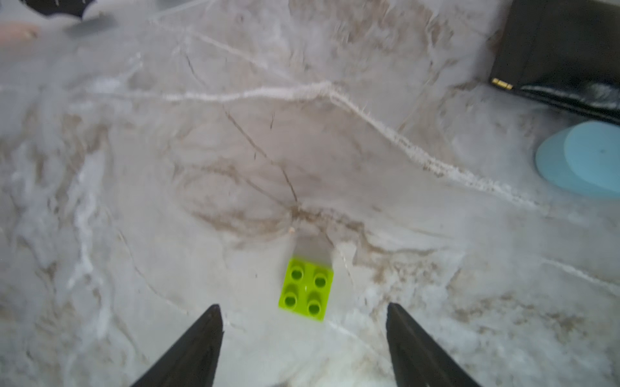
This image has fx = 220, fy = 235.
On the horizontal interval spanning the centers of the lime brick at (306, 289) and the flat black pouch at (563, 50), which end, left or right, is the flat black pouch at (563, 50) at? Right
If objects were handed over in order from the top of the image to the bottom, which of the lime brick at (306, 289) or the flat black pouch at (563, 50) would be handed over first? The flat black pouch
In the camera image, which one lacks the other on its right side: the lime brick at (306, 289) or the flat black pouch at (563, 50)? The flat black pouch
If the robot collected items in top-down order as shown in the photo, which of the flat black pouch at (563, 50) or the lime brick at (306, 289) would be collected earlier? The flat black pouch
